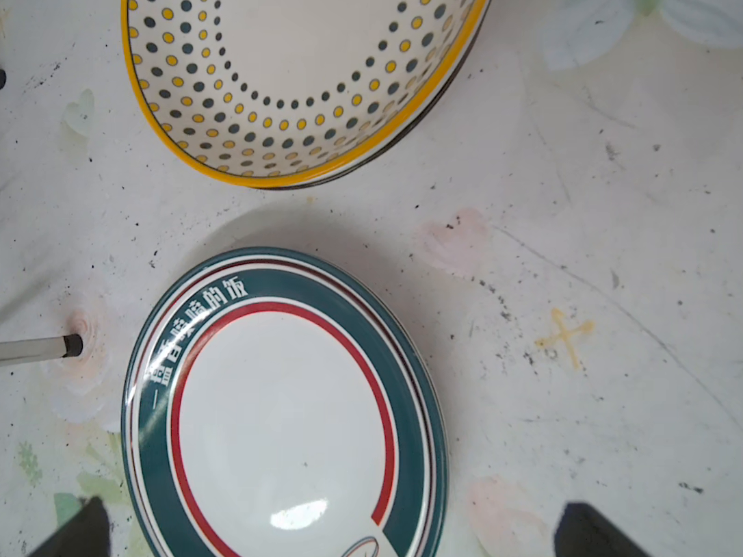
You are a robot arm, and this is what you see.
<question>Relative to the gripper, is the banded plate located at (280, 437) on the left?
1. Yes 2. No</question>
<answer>1.</answer>
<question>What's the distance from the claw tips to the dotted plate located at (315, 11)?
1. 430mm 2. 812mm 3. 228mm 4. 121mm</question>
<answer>3.</answer>
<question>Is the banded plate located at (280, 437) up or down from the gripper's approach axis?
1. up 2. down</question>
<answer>2.</answer>
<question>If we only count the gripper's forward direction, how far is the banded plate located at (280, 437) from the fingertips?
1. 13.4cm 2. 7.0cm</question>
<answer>1.</answer>
